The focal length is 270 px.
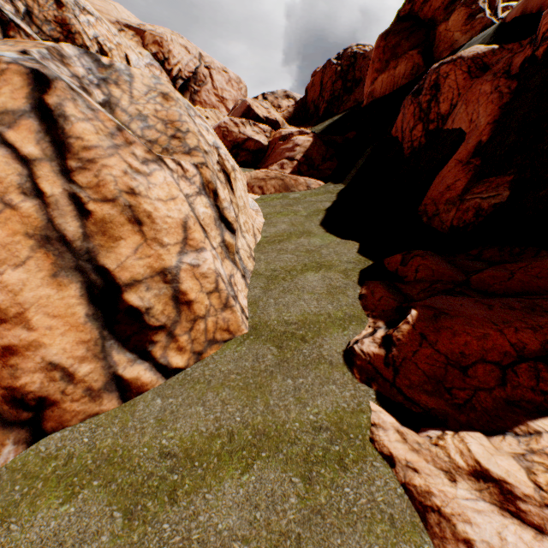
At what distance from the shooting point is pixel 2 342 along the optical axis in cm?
509

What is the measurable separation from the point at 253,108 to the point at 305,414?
31.7 metres

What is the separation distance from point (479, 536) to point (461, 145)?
13638 millimetres

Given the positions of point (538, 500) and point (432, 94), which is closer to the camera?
point (538, 500)

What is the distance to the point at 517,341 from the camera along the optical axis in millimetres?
5828

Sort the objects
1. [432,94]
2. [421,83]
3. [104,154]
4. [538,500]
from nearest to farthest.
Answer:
1. [538,500]
2. [104,154]
3. [432,94]
4. [421,83]

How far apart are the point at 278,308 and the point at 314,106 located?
5032cm

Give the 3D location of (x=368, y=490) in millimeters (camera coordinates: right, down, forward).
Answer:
(1605, 3668, 4648)

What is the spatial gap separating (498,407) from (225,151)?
40.0ft

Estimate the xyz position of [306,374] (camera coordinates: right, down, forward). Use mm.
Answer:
(775, 2430, 6617)

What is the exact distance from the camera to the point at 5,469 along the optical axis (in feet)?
16.3

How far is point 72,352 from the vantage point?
5.66 m

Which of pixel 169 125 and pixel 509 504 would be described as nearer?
pixel 509 504

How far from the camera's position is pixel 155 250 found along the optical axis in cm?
675

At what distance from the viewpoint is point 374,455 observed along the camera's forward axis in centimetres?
508

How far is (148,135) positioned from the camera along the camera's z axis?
848cm

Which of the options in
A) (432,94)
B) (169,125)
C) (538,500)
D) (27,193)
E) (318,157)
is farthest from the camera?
(318,157)

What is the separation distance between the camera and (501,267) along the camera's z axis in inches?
320

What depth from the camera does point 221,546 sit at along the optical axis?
4.13m

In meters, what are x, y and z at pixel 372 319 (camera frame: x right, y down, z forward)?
(2.90, 1.34, 8.03)

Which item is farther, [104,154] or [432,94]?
[432,94]

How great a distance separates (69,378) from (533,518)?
27.1ft

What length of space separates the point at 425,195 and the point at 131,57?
202ft
